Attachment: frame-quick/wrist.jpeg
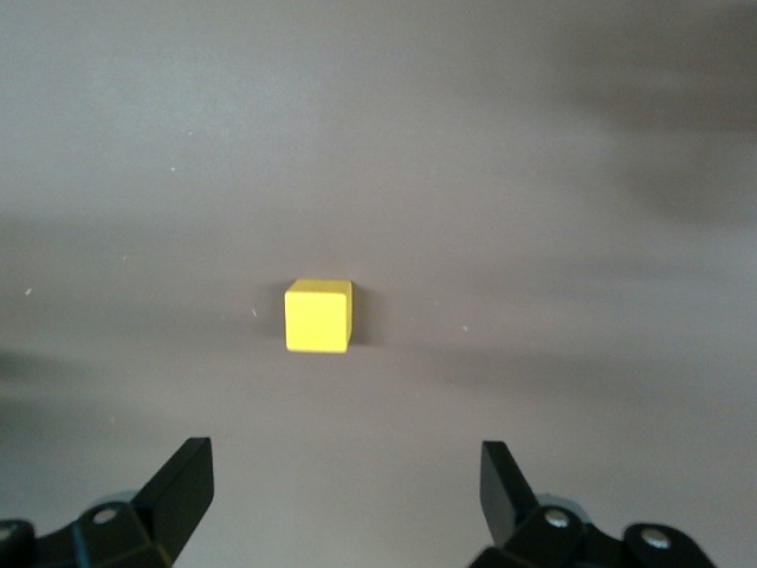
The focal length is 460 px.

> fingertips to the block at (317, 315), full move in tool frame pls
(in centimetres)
left 3.9 cm, up 1.2 cm, forward 21.0 cm
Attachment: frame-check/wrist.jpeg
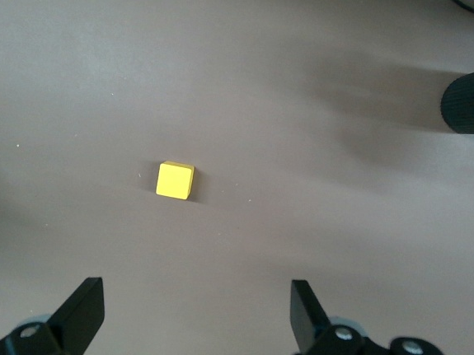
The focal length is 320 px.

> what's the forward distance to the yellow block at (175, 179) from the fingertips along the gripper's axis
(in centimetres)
approx. 33.9 cm
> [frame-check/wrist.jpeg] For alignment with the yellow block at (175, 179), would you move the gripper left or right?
left
